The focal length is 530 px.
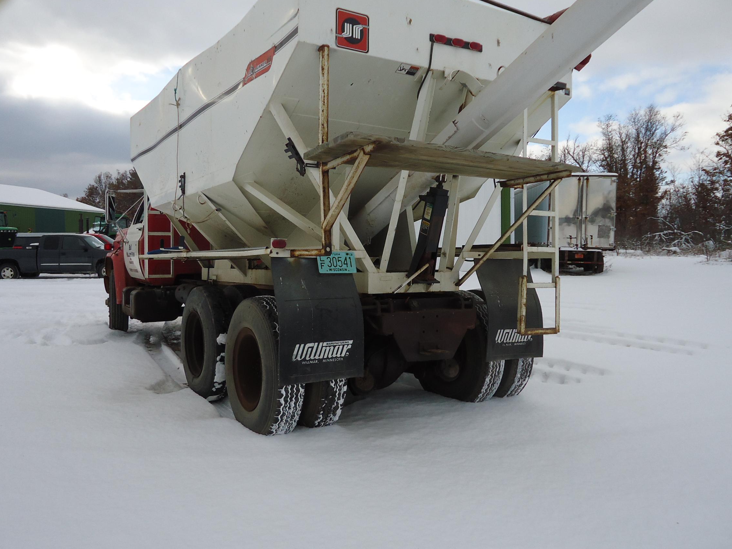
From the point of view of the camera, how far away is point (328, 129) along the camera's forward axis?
370cm

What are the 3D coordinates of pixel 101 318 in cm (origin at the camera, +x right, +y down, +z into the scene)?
(-470, 78, 935)

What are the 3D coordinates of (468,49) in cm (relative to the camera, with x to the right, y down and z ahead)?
(79, -176, 415)

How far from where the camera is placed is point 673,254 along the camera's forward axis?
81.6 ft

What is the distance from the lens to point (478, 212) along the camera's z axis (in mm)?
11377

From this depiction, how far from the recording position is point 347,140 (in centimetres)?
305

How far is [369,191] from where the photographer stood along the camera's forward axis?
502 cm

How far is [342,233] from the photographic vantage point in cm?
462

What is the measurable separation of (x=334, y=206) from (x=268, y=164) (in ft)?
3.98

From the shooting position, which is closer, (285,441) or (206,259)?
(285,441)

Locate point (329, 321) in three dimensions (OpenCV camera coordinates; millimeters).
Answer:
(-251, 316, 3595)

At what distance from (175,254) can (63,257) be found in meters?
14.2

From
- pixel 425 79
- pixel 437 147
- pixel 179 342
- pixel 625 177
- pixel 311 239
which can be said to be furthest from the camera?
pixel 625 177

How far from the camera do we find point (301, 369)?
3503 mm

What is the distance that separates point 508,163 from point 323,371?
191cm

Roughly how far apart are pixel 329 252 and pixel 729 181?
69.8ft

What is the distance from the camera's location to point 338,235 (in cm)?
380

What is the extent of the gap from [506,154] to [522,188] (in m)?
0.49

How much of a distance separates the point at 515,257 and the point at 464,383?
3.90 feet

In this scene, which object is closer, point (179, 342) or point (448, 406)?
point (448, 406)

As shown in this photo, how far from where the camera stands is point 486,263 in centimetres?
443

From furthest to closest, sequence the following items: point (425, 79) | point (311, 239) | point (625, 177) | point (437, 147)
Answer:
point (625, 177) > point (311, 239) > point (425, 79) > point (437, 147)
